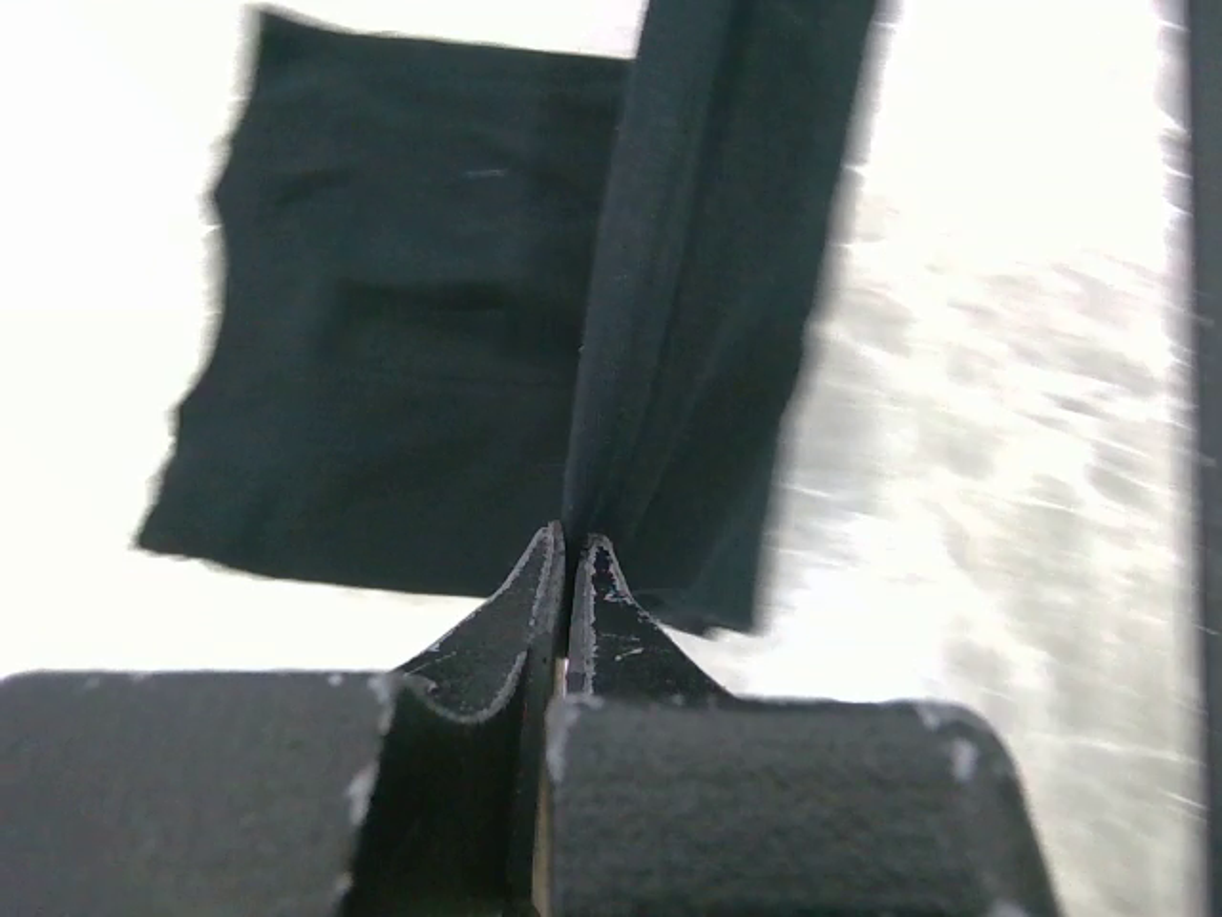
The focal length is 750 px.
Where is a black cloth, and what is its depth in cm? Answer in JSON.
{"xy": [430, 266], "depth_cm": 35.1}
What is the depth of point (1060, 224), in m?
0.34
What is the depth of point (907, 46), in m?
0.36
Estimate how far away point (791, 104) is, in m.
0.34
